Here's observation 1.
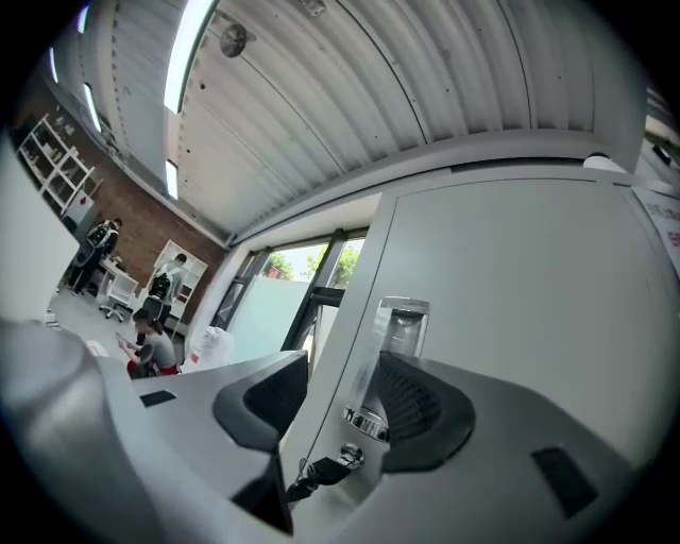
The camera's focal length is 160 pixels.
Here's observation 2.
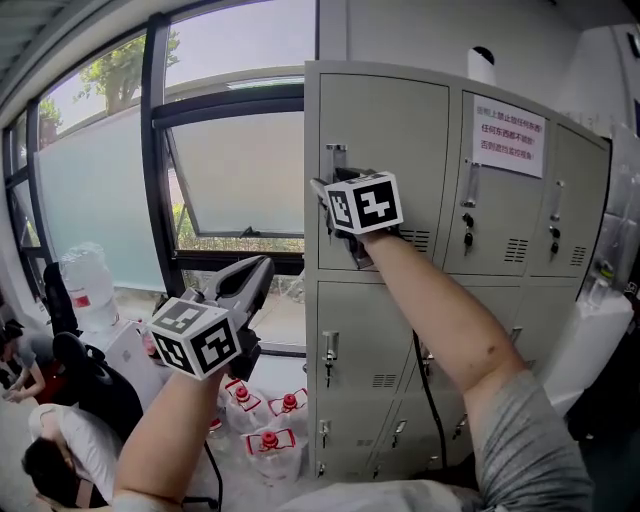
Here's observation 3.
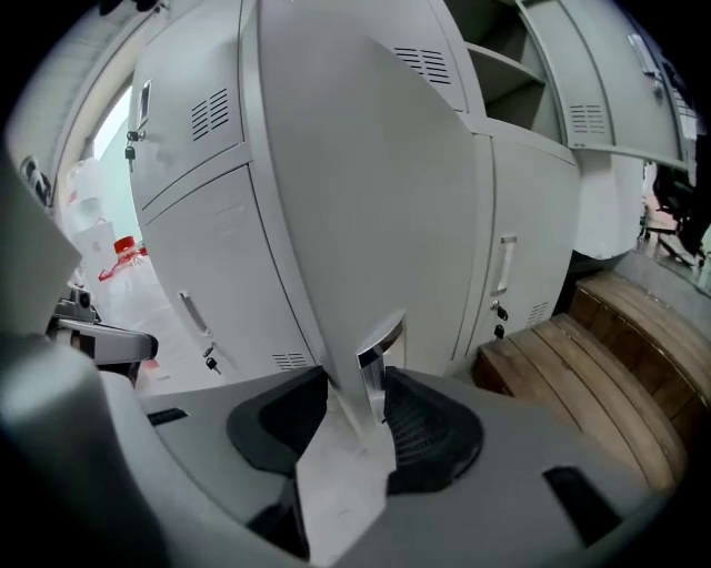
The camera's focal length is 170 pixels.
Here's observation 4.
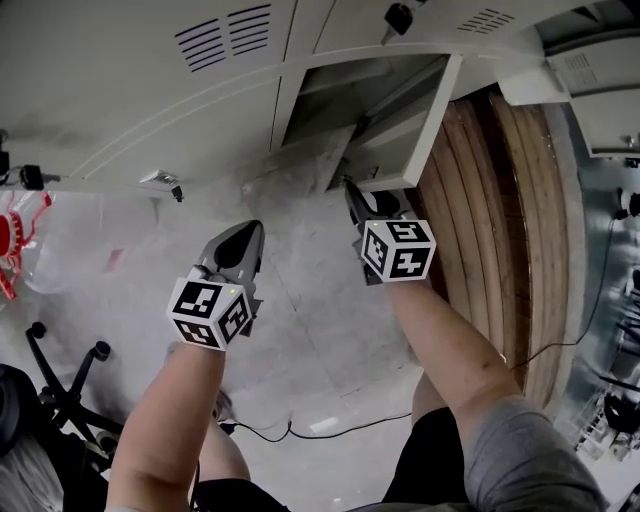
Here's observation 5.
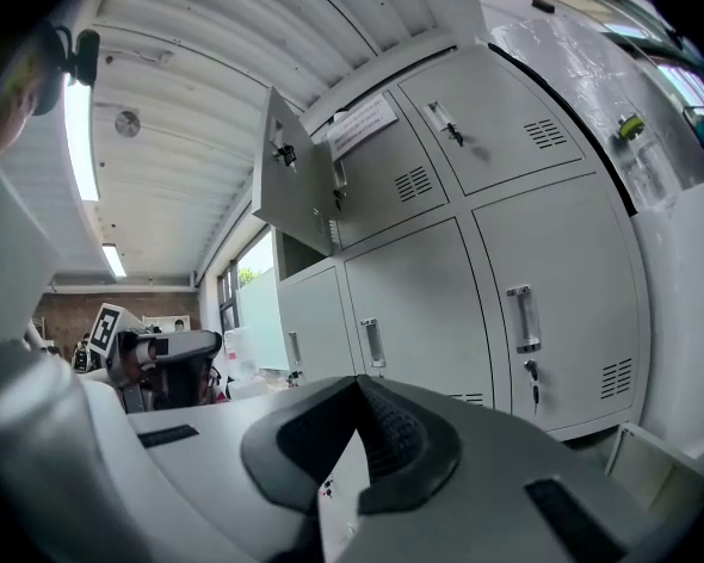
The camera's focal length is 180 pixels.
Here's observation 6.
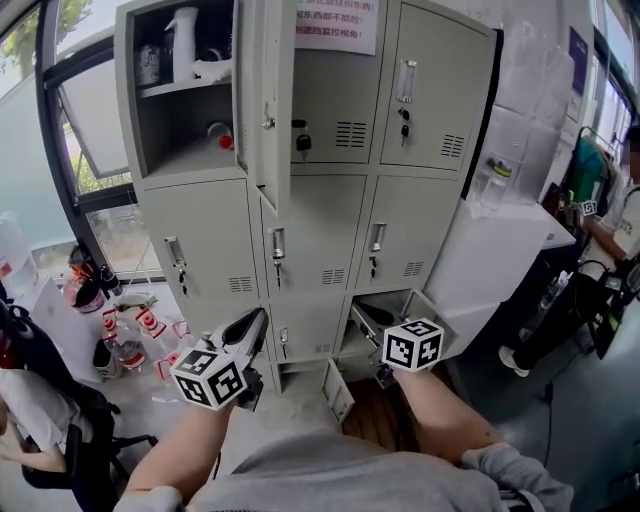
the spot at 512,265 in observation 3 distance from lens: 23 cm
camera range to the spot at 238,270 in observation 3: 23 cm
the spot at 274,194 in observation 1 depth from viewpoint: 187 cm
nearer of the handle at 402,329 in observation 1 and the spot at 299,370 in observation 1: the spot at 299,370 in observation 1
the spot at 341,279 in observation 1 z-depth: 136 cm
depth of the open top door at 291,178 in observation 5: 33 cm
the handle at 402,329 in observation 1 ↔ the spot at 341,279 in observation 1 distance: 124 cm
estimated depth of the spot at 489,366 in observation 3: 28 cm
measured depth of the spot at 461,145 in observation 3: 15 cm
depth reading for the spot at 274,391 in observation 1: 6 cm
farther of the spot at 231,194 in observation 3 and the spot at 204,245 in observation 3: the spot at 204,245 in observation 3
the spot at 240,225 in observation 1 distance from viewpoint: 300 cm
